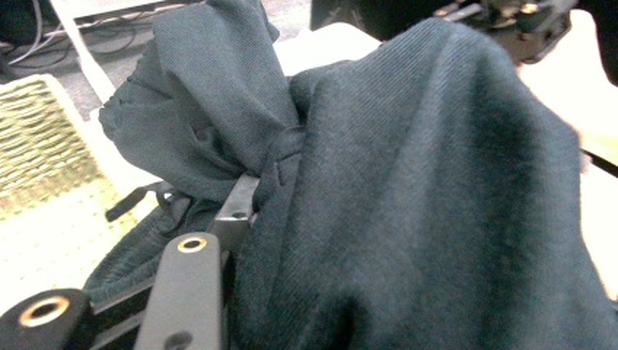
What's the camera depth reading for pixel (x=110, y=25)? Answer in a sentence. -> Its depth is about 168 cm.
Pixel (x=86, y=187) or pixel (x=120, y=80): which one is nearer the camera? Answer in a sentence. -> I'd say pixel (x=86, y=187).
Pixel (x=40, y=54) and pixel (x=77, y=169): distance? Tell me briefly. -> Estimated: 160 cm.
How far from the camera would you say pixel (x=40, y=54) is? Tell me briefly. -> Roughly 149 cm.
